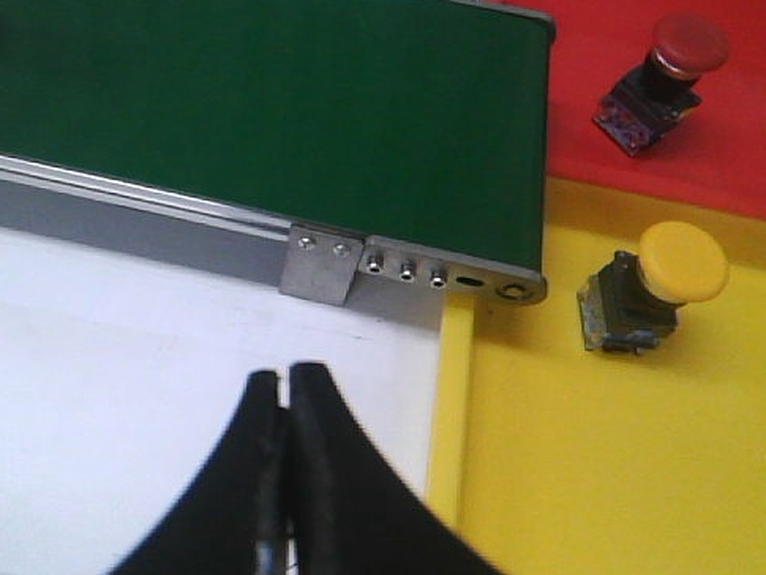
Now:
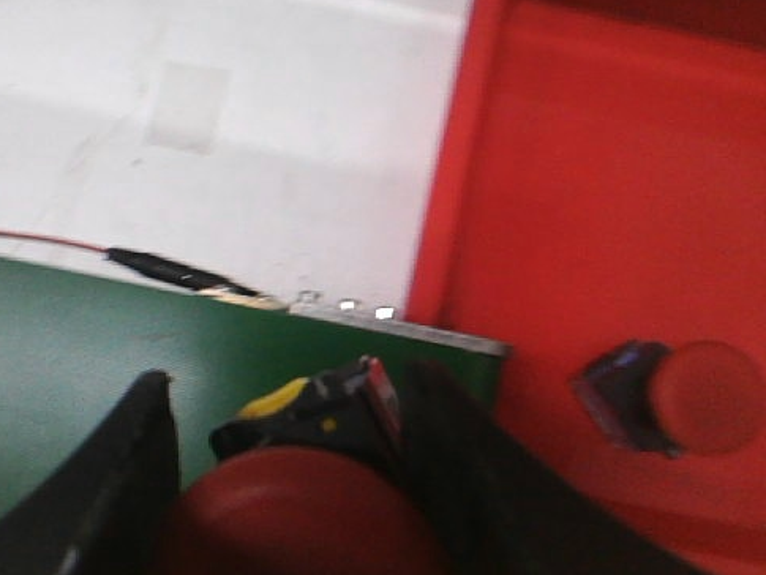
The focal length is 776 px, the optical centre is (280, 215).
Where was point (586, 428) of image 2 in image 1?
[603, 143]
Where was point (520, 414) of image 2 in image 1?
[554, 133]
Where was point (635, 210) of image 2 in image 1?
[614, 27]
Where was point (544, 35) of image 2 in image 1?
out of view
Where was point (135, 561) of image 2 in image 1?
on the gripper
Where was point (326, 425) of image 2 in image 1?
moved
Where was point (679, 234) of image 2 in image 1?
[647, 41]
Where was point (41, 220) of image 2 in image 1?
hidden
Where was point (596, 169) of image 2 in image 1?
[584, 5]
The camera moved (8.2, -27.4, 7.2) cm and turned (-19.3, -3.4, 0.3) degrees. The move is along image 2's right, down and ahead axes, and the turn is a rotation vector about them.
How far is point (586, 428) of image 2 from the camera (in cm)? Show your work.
In image 1: (603, 143)
Lens distortion: small
With the camera's turn undone = (603, 143) rotated by (19.3, 3.4, -0.3) degrees = (693, -149)
Parallax in y = -149 - 428 = -577 px
Pixels from centre = -149 - 215 = -364 px
Depth = (focal length * move down - pixels from centre * move ahead) / parallax = (776 * (-27.4) - (-364) * 7.2) / (-577) = (-21262.4 - (-2620.8)) / (-577) = -18641.6 / (-577) = 32.3 cm
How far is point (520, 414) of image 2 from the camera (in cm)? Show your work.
In image 1: (554, 133)
Lens distortion: small
With the camera's turn undone = (554, 133) rotated by (19.3, 3.4, -0.3) degrees = (637, -160)
Parallax in y = -160 - 414 = -574 px
Pixels from centre = -160 - 215 = -375 px
Depth = (focal length * move down - pixels from centre * move ahead) / parallax = (776 * (-27.4) - (-375) * 7.2) / (-574) = (-21262.4 - (-2700)) / (-574) = -18562.4 / (-574) = 32.3 cm
